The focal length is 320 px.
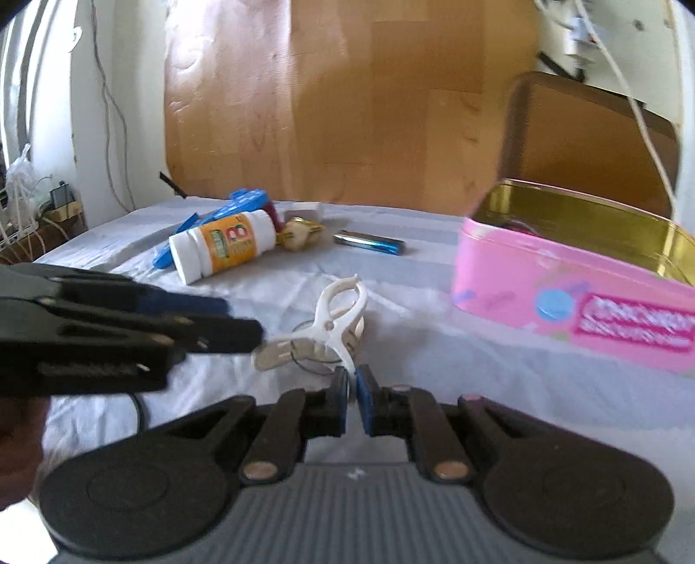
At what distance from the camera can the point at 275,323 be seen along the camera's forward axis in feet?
0.726

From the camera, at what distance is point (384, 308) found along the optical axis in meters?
0.235

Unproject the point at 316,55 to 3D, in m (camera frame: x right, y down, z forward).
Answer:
(-0.062, -0.396, 0.414)

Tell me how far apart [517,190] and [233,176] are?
1.686 ft

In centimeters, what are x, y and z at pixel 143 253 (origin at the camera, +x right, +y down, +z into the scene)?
(-28.1, -6.2, 36.4)

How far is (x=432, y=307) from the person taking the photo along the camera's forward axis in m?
0.235

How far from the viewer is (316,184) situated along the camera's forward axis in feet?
1.798

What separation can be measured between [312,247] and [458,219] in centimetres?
23.3

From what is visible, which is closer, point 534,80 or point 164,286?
point 164,286

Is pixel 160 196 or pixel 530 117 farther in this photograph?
pixel 160 196

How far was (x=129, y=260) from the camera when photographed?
1.129ft

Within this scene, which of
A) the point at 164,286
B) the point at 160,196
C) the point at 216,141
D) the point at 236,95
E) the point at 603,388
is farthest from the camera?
the point at 160,196

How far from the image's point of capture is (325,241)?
364 mm

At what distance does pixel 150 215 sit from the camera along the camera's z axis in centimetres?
54.9

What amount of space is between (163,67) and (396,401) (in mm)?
807

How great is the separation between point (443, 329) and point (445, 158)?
36.2 centimetres

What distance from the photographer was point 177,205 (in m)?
0.588

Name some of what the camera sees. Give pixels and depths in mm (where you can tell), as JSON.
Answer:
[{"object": "white plastic clip", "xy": [333, 321]}, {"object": "wood-grain panel", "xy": [347, 108], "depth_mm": 456}, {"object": "cylindrical white bottle", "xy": [226, 251], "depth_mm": 281}, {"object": "slim metallic blue-and-silver bar", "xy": [370, 242], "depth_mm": 332}]
